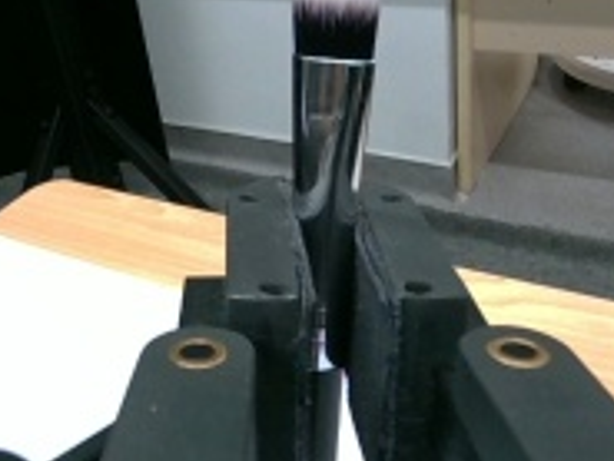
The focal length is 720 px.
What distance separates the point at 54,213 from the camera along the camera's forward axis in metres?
0.53

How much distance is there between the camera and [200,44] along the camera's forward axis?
156.8 centimetres

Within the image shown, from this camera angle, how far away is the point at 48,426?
33.8 centimetres

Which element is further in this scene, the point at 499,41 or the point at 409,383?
the point at 499,41

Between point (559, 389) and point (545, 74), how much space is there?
79.85 inches

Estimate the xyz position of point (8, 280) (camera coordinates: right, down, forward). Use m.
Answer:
(-0.185, 0.031, 0.435)

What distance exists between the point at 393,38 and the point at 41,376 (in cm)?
115.5

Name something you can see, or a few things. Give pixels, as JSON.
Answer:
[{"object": "makeup brush", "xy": [333, 97]}]

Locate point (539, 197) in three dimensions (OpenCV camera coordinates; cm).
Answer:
(47.0, -7.0, 151.3)

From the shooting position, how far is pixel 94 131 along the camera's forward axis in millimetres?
1524

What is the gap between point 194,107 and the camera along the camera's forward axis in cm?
167.7

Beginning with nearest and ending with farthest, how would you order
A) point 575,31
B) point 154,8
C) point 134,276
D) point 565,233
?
point 134,276, point 575,31, point 565,233, point 154,8

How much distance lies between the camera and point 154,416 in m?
0.06

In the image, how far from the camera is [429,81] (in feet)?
4.63

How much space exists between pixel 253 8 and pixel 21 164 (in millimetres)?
621

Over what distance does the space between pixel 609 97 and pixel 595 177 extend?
1.232ft

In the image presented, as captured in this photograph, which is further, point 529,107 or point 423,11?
point 529,107

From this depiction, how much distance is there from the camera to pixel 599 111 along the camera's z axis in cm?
176.9
